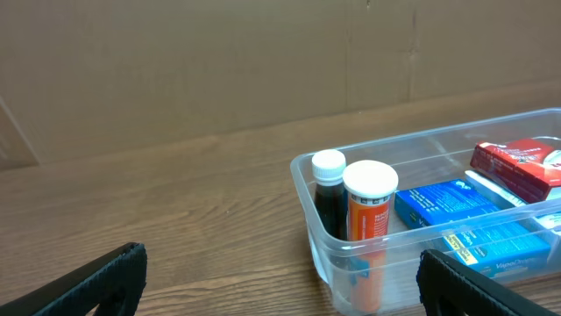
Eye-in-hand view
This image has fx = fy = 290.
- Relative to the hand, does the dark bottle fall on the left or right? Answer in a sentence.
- To reach the dark bottle, the hand has to go right.
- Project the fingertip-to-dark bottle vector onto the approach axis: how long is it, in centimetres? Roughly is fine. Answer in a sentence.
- In the pointing direction, the distance still to close between the jaws and the dark bottle is 15 cm.
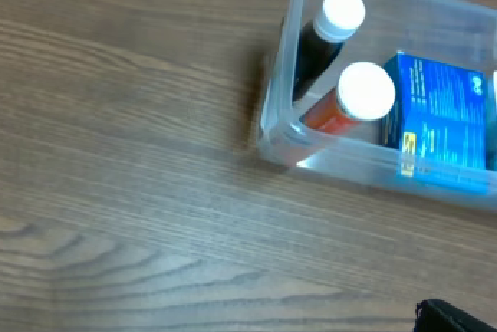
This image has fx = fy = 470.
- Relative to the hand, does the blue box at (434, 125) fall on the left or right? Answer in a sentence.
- To reach the blue box, the hand has to go right.
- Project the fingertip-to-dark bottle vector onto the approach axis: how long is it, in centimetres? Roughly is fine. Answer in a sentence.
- In the pointing direction, the distance still to close between the jaws and the dark bottle is 24 cm.
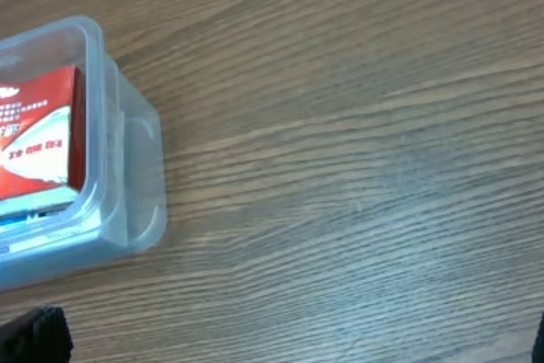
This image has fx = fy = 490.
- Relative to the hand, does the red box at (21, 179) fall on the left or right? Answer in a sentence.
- To reach the red box, the hand has to go left.
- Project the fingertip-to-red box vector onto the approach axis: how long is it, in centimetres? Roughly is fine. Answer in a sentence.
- In the pointing direction, the distance still to close between the jaws and the red box is 18 cm.
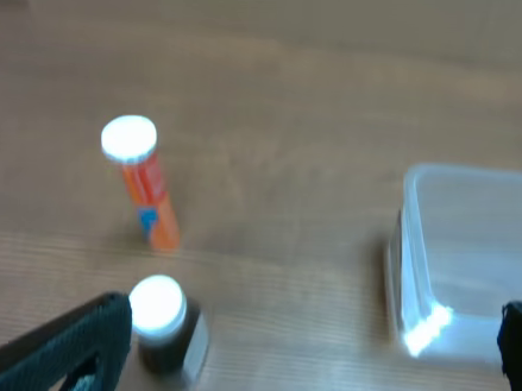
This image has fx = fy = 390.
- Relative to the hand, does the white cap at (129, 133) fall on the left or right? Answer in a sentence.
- To reach the white cap at (129, 133), the hand has to go left.
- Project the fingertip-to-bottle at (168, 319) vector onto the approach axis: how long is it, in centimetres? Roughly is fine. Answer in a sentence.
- In the pointing direction, the distance still to close between the jaws and the bottle at (168, 319) is 8 cm.
